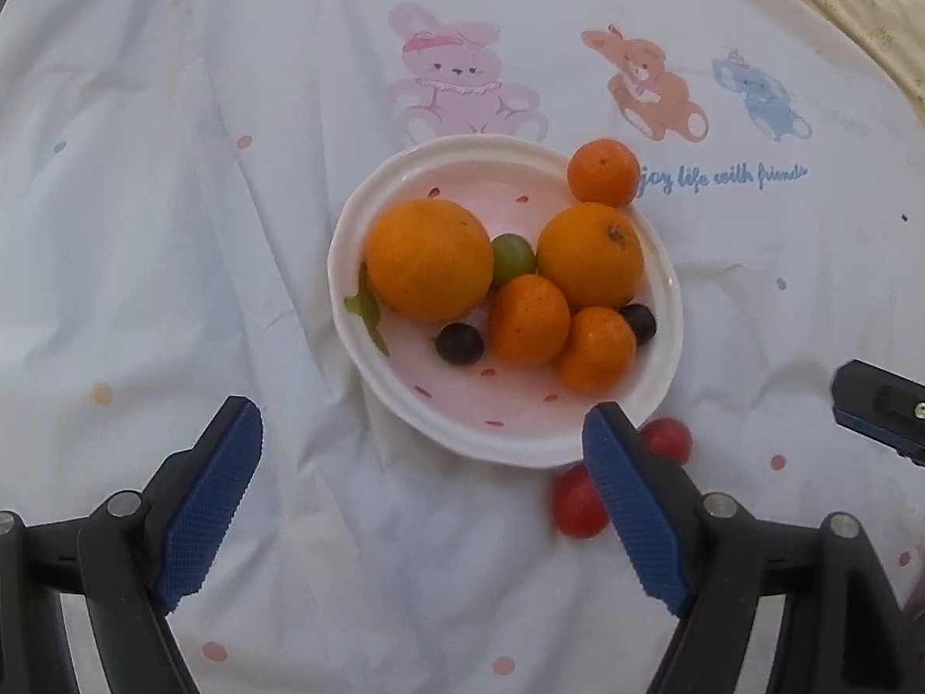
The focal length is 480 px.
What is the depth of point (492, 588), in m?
0.188
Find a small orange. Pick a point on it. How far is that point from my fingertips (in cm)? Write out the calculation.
Where the fingertips would meet: pixel (420, 404), depth ≈ 13.1 cm
Small orange: pixel (528, 325), depth ≈ 22.1 cm
Ahead = object depth − fingertip depth = 22.1 − 13.1 = 9.0 cm
Right of the fingertips ≈ 5.1 cm
Down from the fingertips ≈ -1.3 cm
Total distance = √(ahead² + right² + down²) = √(9.0² + 5.1² + (-1.3)²) = 10.4 cm
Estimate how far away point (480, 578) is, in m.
0.190
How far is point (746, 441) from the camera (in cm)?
23.3
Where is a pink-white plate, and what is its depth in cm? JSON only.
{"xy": [485, 410], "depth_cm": 23.0}
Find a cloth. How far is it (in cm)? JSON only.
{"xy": [393, 623], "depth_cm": 17.0}
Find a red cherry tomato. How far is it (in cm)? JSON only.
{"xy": [581, 516], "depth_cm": 19.6}
